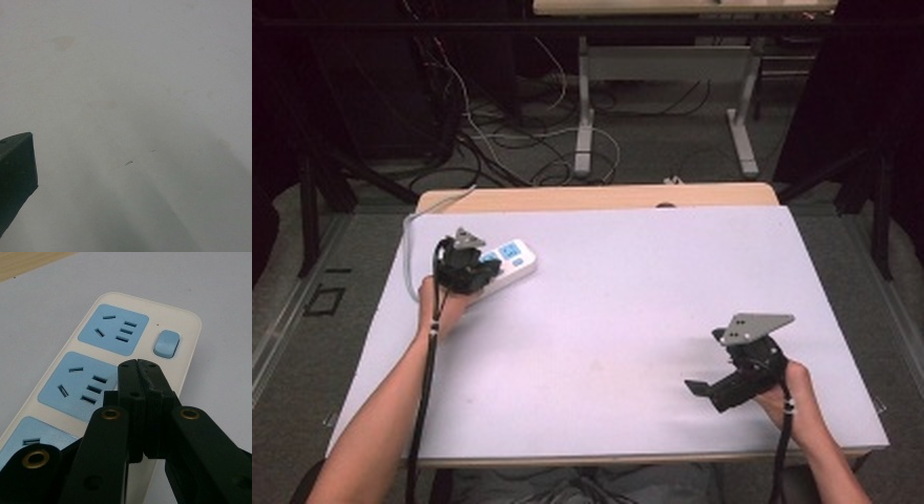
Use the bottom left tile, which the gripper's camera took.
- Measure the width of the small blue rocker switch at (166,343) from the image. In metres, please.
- Just about 0.011 m.
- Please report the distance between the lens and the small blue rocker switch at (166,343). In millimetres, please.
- The small blue rocker switch at (166,343) sits about 127 mm away.
